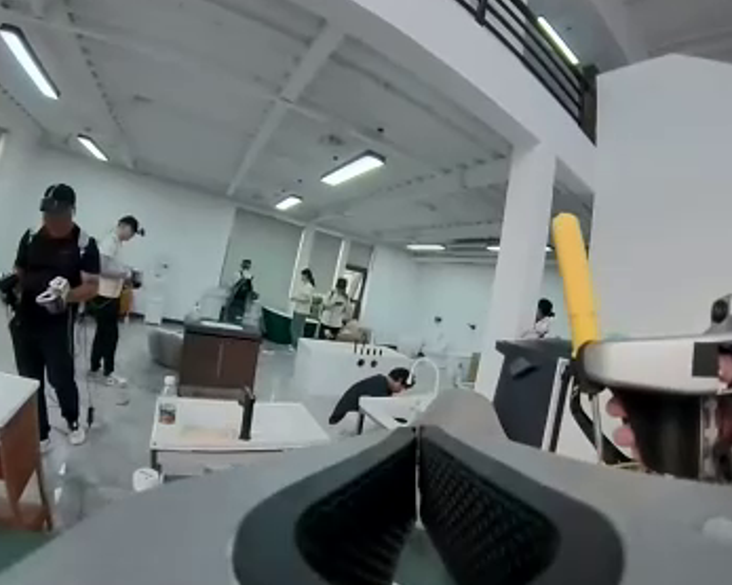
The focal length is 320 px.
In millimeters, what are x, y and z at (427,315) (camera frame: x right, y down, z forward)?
(1001, 392, 5168)

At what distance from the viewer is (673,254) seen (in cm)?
163.4

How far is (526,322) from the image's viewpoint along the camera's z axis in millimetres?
1811

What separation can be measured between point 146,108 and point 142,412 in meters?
3.033

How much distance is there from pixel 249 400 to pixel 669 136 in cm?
334.1

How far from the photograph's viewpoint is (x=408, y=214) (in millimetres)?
4555

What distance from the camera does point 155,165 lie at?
4551 mm

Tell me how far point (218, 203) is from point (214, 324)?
8.992 ft

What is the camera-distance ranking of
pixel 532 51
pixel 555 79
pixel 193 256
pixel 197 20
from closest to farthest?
pixel 197 20
pixel 532 51
pixel 555 79
pixel 193 256

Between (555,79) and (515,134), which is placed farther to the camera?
(555,79)

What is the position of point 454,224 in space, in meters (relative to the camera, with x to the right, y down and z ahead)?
(1.328, -1.029, 4.593)

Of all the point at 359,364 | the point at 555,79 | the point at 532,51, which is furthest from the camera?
the point at 359,364

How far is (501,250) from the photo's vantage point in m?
1.945

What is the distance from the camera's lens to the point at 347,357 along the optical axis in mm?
4174

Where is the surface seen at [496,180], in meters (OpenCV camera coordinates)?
(1.218, -1.065, 2.711)

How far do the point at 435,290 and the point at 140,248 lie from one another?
15.908ft

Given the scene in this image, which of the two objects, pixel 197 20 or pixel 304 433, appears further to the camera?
pixel 197 20

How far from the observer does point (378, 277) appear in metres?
5.070

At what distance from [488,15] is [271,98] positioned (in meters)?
1.723

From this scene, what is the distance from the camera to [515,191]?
1925 mm

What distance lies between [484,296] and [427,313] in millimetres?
1078

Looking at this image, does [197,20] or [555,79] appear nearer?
[197,20]

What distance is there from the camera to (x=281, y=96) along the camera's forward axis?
2.133 metres
